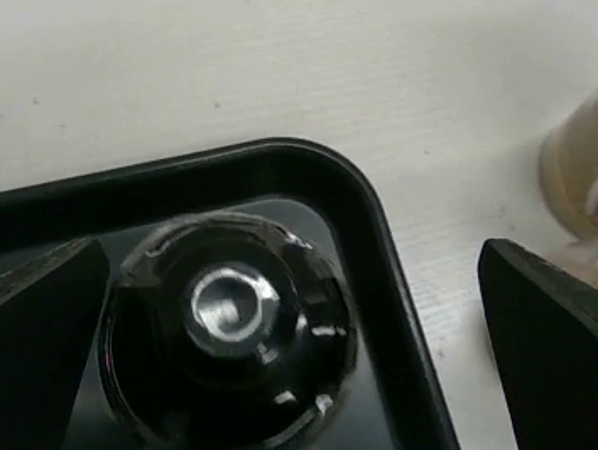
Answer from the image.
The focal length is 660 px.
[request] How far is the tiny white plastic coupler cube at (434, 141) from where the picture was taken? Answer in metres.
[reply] I can't find the tiny white plastic coupler cube in this picture.
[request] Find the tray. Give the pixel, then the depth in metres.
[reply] (377, 257), 0.250 m
